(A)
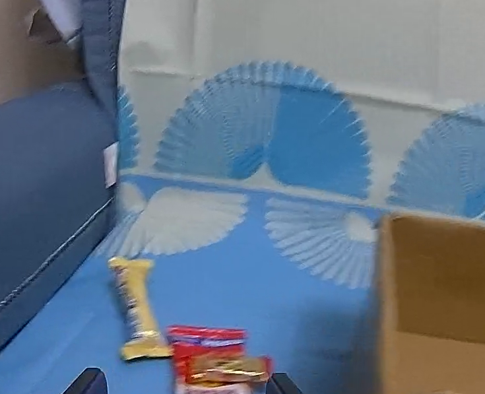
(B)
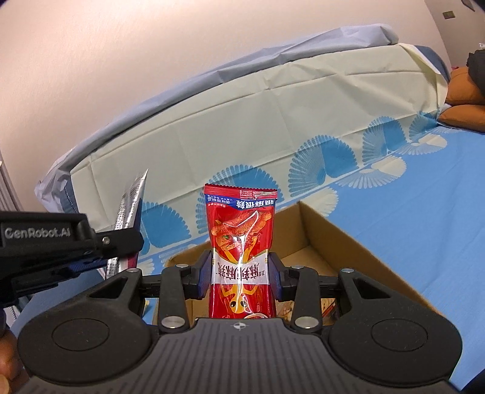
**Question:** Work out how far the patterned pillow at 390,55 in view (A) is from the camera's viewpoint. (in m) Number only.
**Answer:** 0.587

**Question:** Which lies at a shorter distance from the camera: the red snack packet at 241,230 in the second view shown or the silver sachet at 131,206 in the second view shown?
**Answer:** red snack packet

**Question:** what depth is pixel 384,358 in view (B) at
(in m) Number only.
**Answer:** 0.036

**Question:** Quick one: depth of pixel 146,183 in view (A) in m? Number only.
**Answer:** 0.656

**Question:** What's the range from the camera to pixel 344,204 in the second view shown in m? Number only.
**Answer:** 0.567

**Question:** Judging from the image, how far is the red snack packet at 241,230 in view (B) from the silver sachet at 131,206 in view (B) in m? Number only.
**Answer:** 0.100

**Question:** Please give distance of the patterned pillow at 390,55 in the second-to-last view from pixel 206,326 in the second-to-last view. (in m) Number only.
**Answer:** 0.401

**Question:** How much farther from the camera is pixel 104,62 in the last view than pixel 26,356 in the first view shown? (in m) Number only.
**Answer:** 0.270

